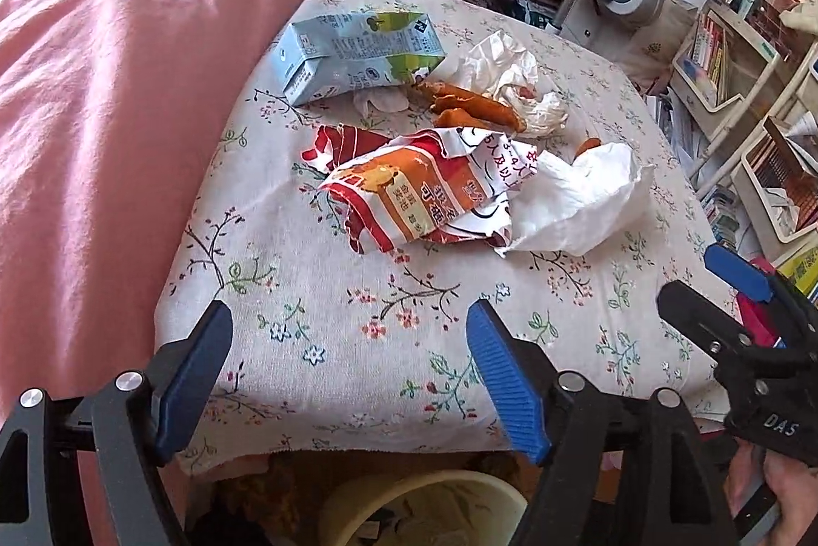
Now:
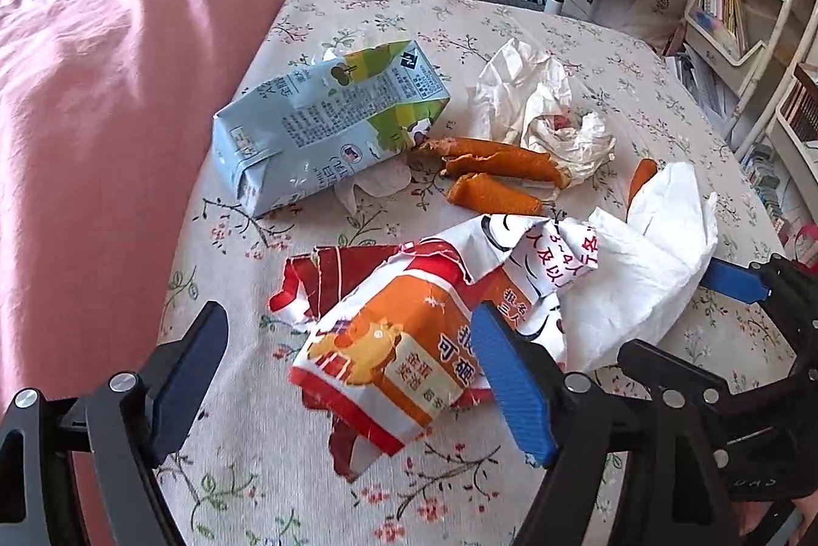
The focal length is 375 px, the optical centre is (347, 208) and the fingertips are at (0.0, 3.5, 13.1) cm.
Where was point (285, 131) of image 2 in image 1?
[333, 47]
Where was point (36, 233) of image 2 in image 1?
[131, 73]
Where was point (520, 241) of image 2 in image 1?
[482, 144]
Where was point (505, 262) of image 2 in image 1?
[470, 156]
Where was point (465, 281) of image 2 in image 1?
[442, 155]
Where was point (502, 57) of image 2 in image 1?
[489, 43]
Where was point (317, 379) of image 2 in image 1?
[341, 185]
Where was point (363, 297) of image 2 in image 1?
[372, 156]
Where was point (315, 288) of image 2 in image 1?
[338, 147]
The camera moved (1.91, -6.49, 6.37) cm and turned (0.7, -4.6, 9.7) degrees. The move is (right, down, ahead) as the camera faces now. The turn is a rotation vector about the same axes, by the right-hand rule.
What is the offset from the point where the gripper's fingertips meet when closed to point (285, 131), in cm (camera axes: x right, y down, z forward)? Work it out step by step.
Match in image 1: (333, 47)
Lens distortion: too large to triangulate
Depth by eye ≈ 16.0 cm
Right of the camera = (x - centre x) · depth / focal length = (285 - 347) · 16.0 / 375 = -2.6 cm
Down from the camera = (y - centre y) · depth / focal length = (131 - 208) · 16.0 / 375 = -3.3 cm
Offset = (right, down, depth) - fingertips = (-2.6, -3.3, 16.0) - (0.0, 3.5, 13.1) = (-2.6, -6.8, 2.9) cm
Is that point where the fingertips would close? no
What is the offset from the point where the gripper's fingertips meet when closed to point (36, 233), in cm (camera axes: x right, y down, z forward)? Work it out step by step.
Match in image 1: (131, 73)
Lens distortion: too large to triangulate
Depth by eye ≈ 12.1 cm
Right of the camera ≈ -13.6 cm
Down from the camera ≈ 1.1 cm
Offset = (right, down, depth) - fingertips = (-13.6, 1.1, 12.1) - (0.0, 3.5, 13.1) = (-13.6, -2.4, -1.0) cm
Is that point where the fingertips would close? no
